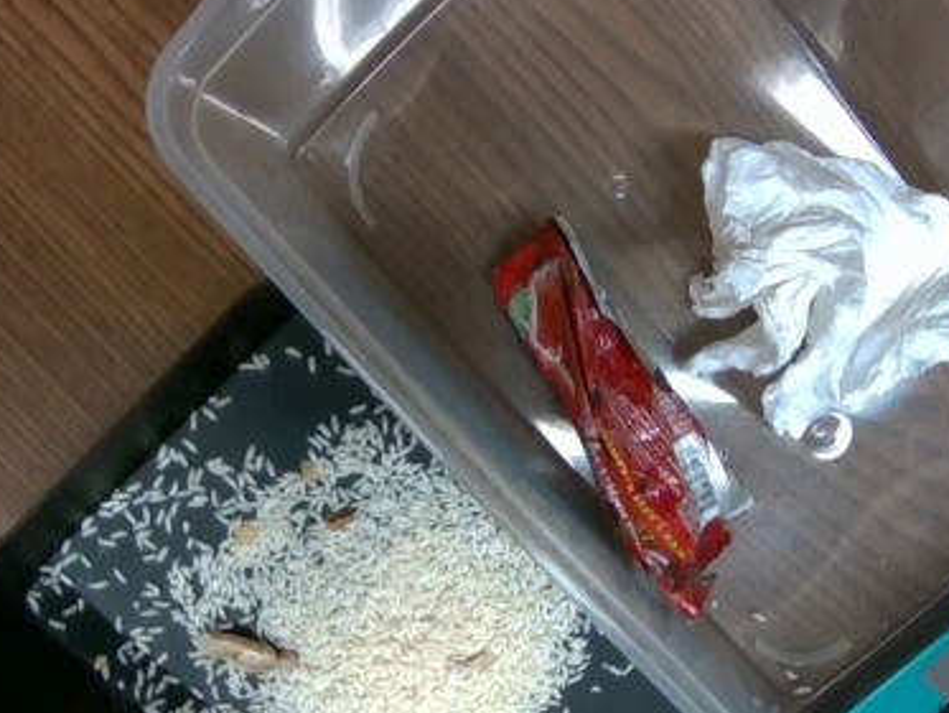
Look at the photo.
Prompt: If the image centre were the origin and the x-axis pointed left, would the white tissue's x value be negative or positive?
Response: Negative.

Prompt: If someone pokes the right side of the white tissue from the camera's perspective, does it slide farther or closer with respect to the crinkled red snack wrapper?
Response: Closer.

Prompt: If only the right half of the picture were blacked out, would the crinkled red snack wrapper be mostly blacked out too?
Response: Yes.

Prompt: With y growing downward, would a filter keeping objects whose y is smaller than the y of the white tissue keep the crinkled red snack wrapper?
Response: No.

